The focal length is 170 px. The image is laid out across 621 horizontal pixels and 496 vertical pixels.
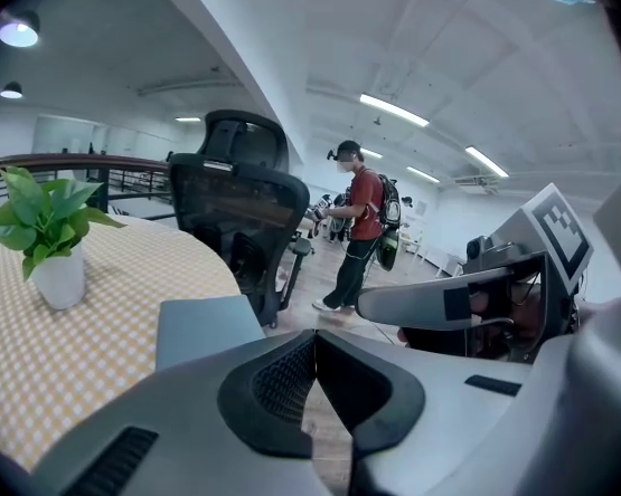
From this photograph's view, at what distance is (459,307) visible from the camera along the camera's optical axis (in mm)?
73

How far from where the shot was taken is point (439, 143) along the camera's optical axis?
3.201m

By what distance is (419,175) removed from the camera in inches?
181.87

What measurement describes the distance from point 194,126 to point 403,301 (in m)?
6.659

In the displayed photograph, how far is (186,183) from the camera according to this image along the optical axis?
46.9 centimetres

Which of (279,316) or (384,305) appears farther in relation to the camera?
(279,316)

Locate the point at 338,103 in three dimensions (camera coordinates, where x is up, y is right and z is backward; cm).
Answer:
(327.8, 61.5, -307.9)

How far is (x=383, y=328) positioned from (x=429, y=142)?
458.8 centimetres

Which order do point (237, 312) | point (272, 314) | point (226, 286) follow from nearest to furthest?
1. point (237, 312)
2. point (226, 286)
3. point (272, 314)

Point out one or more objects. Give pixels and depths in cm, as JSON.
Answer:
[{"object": "notebook", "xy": [206, 327], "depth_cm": 21.0}]

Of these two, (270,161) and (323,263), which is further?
(323,263)

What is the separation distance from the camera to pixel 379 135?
3.923 metres

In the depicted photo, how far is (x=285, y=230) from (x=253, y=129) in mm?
316

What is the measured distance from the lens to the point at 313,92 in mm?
2873

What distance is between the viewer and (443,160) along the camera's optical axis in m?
3.802

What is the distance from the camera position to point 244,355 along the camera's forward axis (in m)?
0.065

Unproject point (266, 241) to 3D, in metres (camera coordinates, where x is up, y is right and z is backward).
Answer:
(0.021, -0.148, -0.561)

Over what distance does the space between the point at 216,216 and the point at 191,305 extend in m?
0.380
